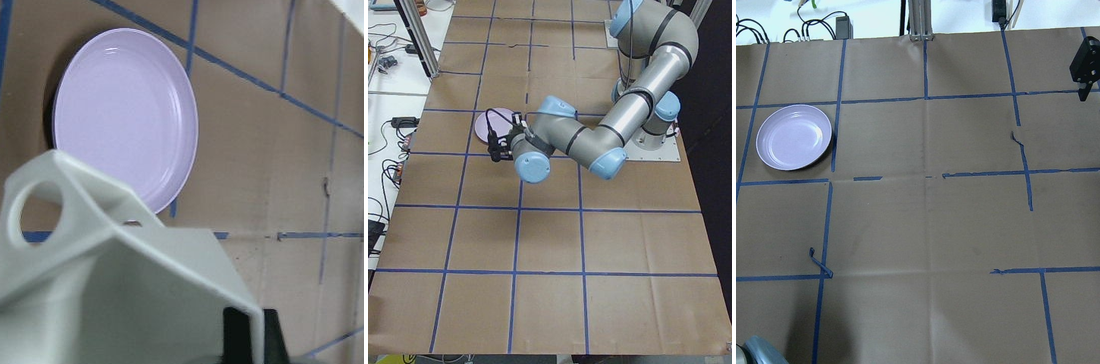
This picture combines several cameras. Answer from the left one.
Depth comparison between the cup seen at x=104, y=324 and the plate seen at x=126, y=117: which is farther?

The plate is further away.

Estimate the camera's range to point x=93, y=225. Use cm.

The depth is 14.3 cm.

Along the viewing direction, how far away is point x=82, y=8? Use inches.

It's 17.6 in away.

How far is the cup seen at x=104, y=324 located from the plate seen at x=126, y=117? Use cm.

About 33.5 cm apart.

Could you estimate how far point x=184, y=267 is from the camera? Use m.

The depth is 0.149 m.

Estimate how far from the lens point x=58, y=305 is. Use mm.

The depth is 174 mm.

